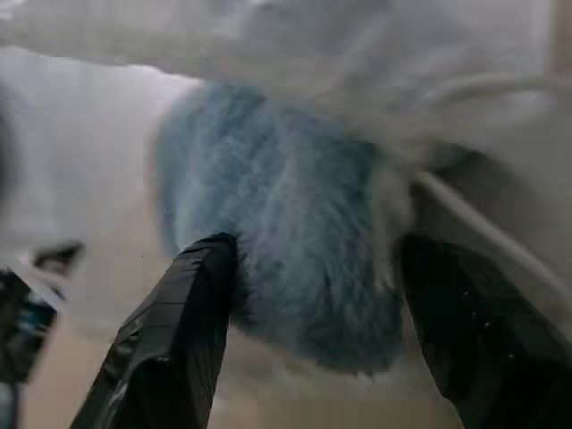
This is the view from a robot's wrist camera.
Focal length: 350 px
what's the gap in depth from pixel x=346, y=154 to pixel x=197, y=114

3.5 centimeters

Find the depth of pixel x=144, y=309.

6.4 centimeters

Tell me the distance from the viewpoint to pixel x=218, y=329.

7.5 centimeters

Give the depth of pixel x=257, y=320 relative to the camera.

8.2 centimeters

